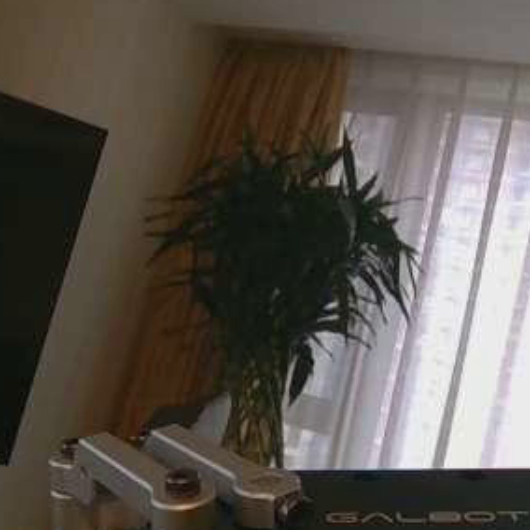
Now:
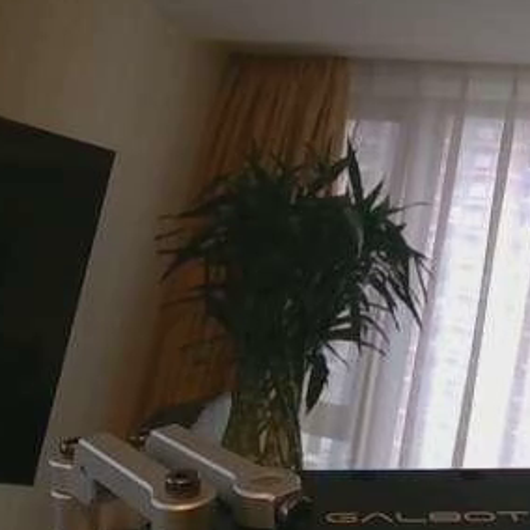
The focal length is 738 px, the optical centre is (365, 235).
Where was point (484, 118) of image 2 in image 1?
[481, 117]
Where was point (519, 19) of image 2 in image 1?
[522, 18]
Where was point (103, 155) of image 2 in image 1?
[95, 134]
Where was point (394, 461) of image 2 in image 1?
[376, 458]
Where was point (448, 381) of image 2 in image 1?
[433, 379]
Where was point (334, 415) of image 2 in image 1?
[317, 408]
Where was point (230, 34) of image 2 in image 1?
[230, 19]
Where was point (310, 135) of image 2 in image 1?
[306, 124]
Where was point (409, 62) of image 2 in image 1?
[409, 56]
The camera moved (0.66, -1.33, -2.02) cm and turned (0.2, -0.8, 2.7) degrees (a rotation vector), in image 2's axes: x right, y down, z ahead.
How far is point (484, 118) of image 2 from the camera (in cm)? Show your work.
In image 1: (481, 117)
Lens distortion: small
Corrected for the turn = (481, 117) rotated by (-0.2, 0.8, -2.7) degrees = (486, 114)
Disparity in y = 114 - 118 = -4 px, too small to triangulate
Estimated depth ≈ 270.3 cm
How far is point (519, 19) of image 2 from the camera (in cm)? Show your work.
In image 1: (522, 18)
Lens distortion: small
Corrected for the turn = (522, 18) rotated by (-0.2, 0.8, -2.7) degrees = (522, 13)
Disparity in y = 13 - 19 = -6 px, too small to triangulate
Estimated depth ≈ 220.4 cm
